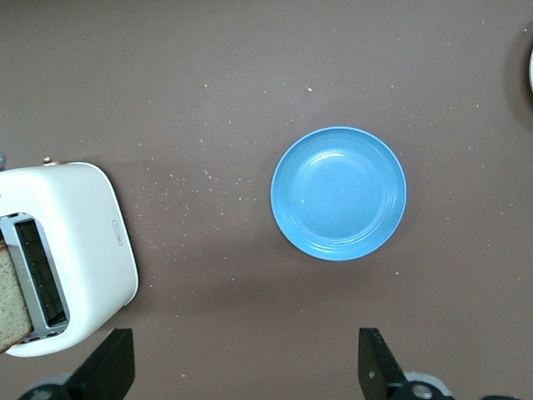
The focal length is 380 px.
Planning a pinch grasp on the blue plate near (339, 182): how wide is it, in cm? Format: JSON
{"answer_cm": 19.7}
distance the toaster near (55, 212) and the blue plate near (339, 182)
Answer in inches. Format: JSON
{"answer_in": 14.9}
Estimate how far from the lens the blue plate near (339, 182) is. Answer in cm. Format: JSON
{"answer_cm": 57.2}
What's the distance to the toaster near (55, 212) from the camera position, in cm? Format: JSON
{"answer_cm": 43.2}
